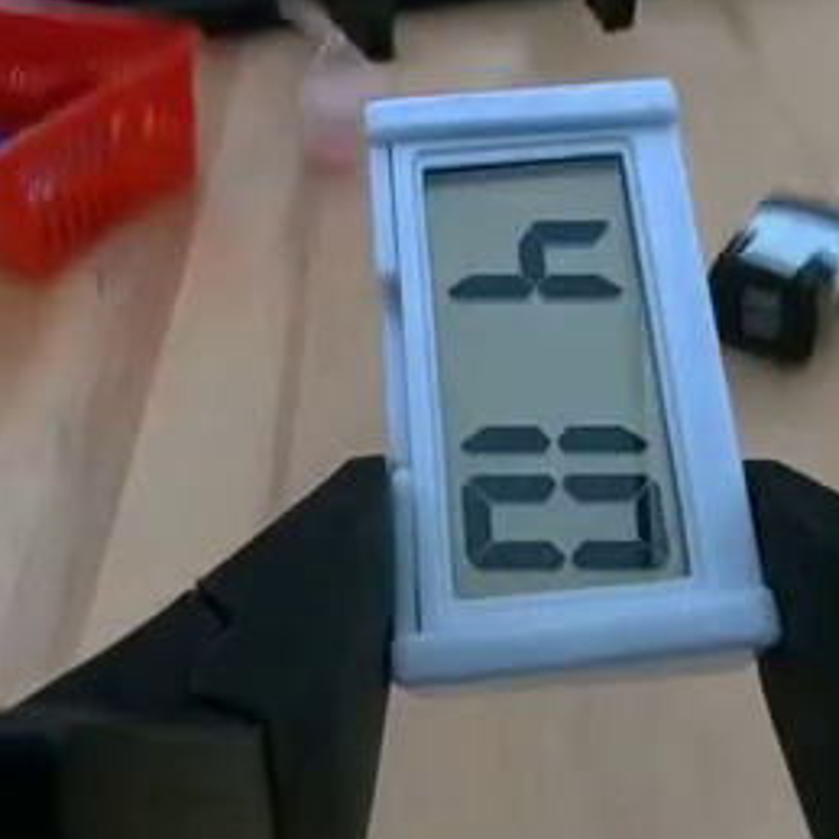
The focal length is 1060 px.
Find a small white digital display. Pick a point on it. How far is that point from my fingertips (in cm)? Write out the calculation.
Where the fingertips would meet: pixel (568, 501), depth ≈ 10.9 cm
Small white digital display: pixel (558, 387), depth ≈ 10.4 cm
Ahead = object depth - fingertip depth = 10.4 - 10.9 = -0.5 cm
Right of the fingertips ≈ -0.1 cm
Down from the fingertips ≈ -1.2 cm
Total distance = √(ahead² + right² + down²) = √((-0.5)² + (-0.1)² + (-1.2)²) = 1.3 cm
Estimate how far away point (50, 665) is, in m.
0.248
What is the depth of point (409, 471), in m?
0.100
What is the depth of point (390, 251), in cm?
10.8
